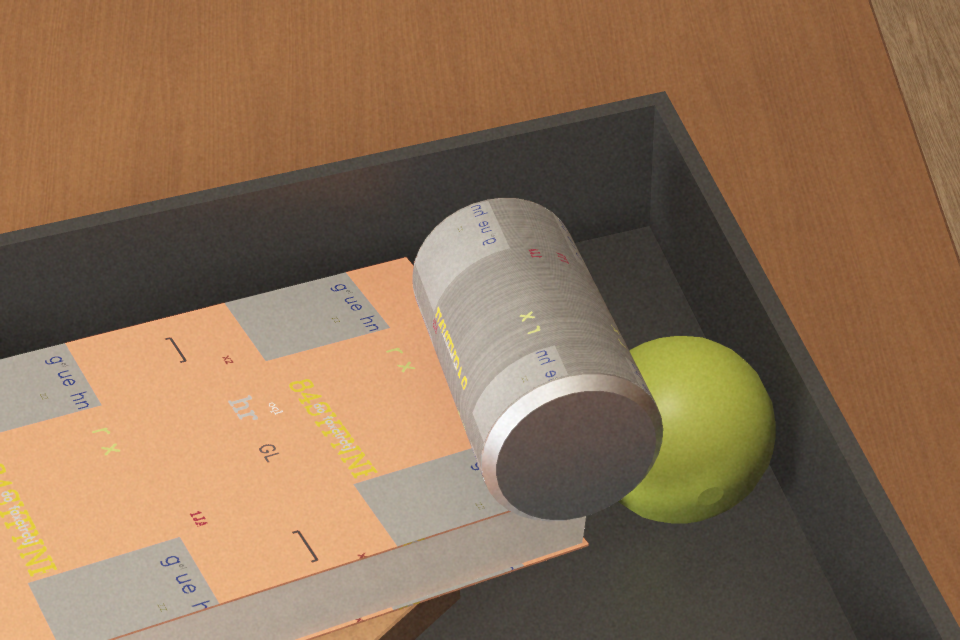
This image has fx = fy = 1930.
- depth check: the can at pixel x=534, y=362 vs the spot at x=11, y=299, which is farther
- The spot at x=11, y=299.
- depth check: the spot at x=244, y=538 vs the spot at x=301, y=134, which is farther
- The spot at x=301, y=134.
- When you look at this picture and think about how far things are from the camera, which would you say is nearer, the spot at x=72, y=515 or the spot at x=815, y=353?
- The spot at x=72, y=515.
- is the spot at x=683, y=590 closer than 35 centimeters to the camera
Answer yes or no.
- No.
- How far from the camera would you say the spot at x=170, y=386 is? Measure in cm.
- About 73.9 centimeters.
